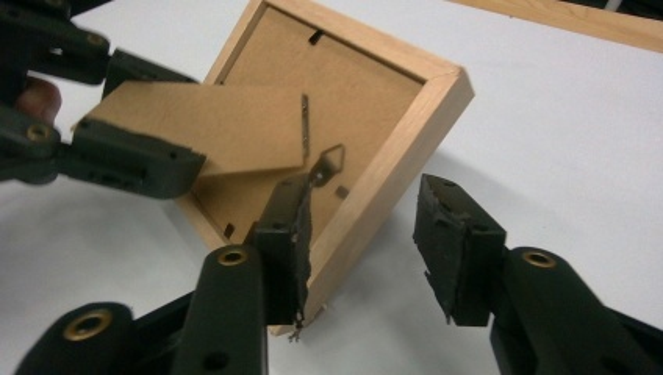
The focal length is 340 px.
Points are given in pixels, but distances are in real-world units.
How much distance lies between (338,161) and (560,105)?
0.592 ft

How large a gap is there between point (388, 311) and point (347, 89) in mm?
100

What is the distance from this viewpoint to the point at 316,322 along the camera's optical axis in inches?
6.04

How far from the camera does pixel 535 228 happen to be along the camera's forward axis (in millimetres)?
173

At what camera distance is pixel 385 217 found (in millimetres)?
137

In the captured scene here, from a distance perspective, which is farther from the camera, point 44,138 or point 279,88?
point 279,88

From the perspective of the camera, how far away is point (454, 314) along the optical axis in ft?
0.258

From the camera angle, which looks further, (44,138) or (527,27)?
(527,27)

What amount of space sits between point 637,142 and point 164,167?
255 mm

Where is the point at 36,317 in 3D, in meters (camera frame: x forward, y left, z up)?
(0.166, 0.145, -0.065)

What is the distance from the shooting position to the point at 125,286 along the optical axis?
173 mm

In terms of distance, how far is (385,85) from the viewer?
134mm

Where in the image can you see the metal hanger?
(329, 164)

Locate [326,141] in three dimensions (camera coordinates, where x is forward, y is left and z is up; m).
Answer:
(0.143, 0.002, 0.019)

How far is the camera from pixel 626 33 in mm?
302

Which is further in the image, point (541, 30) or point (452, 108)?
point (541, 30)

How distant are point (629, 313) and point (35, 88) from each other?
26.4 cm

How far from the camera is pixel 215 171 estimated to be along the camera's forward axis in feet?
0.440
